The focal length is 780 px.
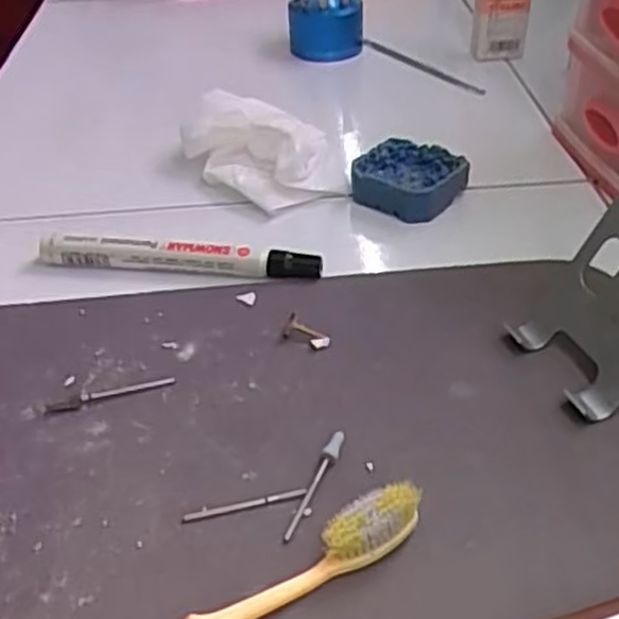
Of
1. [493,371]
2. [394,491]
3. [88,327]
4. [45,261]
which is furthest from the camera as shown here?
[45,261]

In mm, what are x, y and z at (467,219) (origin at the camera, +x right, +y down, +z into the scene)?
(90, -51, 437)

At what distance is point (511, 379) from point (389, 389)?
52mm

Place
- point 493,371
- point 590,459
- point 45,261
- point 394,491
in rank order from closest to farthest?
point 394,491, point 590,459, point 493,371, point 45,261

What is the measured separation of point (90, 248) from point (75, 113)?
678mm

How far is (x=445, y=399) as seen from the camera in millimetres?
314

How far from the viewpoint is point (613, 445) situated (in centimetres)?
29.6

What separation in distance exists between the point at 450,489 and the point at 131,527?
11.5cm

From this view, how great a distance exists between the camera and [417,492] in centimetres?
26.1

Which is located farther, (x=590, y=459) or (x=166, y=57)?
(x=166, y=57)

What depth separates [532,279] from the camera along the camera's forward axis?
367 mm

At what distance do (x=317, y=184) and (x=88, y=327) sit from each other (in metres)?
0.155

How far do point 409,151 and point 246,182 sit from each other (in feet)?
0.316

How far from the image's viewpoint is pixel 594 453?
0.294m

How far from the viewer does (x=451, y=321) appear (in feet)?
1.166

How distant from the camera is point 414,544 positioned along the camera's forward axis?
26.5cm

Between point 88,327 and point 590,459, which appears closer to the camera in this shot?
point 590,459

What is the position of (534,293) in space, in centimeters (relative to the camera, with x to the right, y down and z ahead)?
(10.4, -0.7, 35.6)

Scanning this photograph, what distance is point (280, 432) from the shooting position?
30.7 centimetres

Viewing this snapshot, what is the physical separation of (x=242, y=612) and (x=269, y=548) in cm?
2.8

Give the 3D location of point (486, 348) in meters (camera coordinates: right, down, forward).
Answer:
(0.078, 0.017, 0.339)

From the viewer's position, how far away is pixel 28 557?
0.268m

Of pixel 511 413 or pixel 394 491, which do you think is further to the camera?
pixel 511 413
